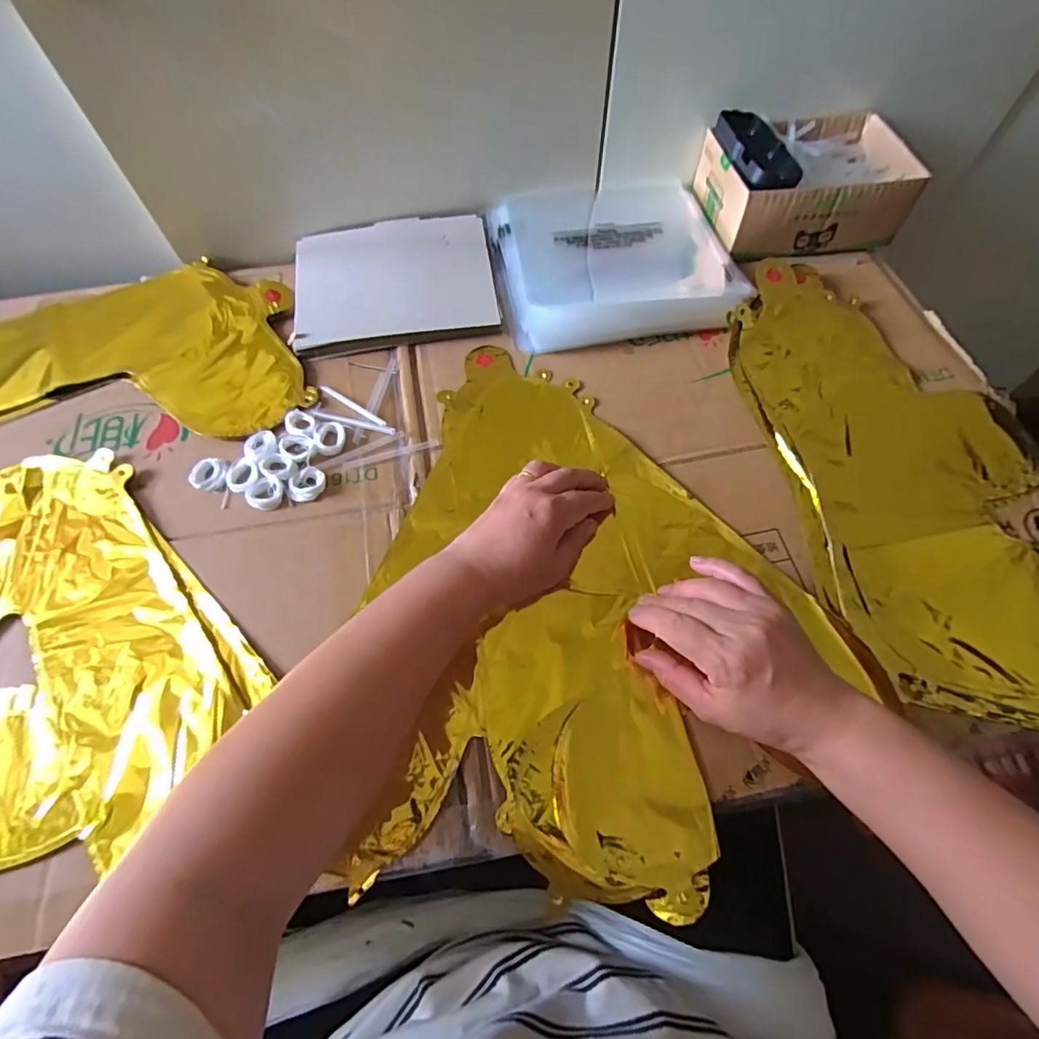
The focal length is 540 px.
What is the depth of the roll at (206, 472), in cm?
44.2
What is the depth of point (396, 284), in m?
0.532
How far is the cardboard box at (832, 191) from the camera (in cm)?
56.6
